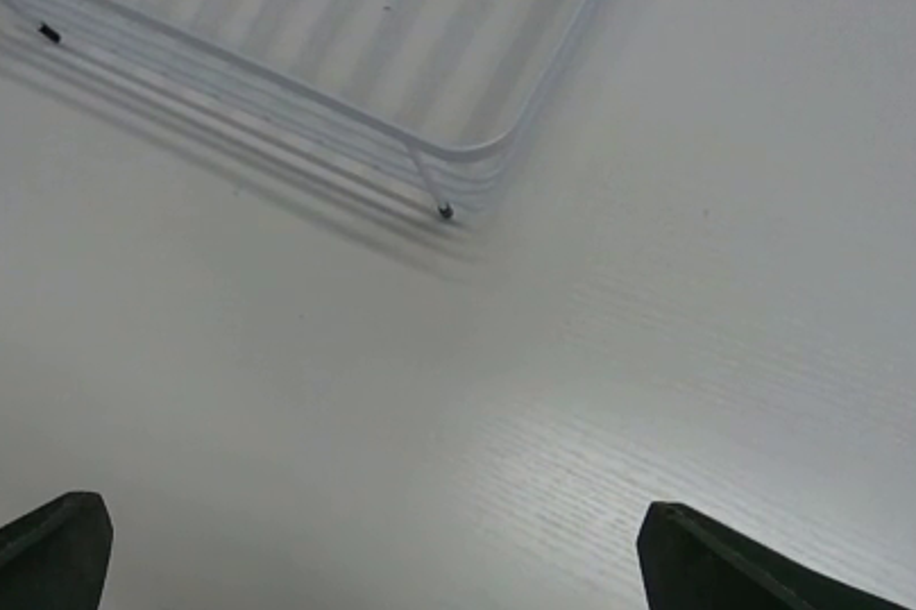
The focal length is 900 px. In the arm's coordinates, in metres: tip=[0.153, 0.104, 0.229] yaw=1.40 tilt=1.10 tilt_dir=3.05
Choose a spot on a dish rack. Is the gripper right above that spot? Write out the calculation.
Dish rack: pixel (359, 5)
Where the gripper would land: (461, 573)
Error right in the picture ≈ -0.042 m
Error up in the picture ≈ 0.278 m
Picture right, in the arm's axes = (cos(yaw), sin(yaw)) = (cos(1.40), sin(1.40)) = (0.170, 0.985)
Picture up, in the arm's axes = (-sin(yaw), cos(yaw)) = (-0.985, 0.170)
Move = error right × picture right + error up × picture up = -0.042 × (0.170, 0.985) + 0.278 × (-0.985, 0.170) = (-0.281, 0.006) m
Goal = tip + move = (0.153, 0.104) + (-0.281, 0.006) = (-0.128, 0.110) m
Distance to move = √((-0.281)² + 0.006²) = 0.281 m
Lined up (within 0.02 m)? 0.281 ≥ 0.02, so no
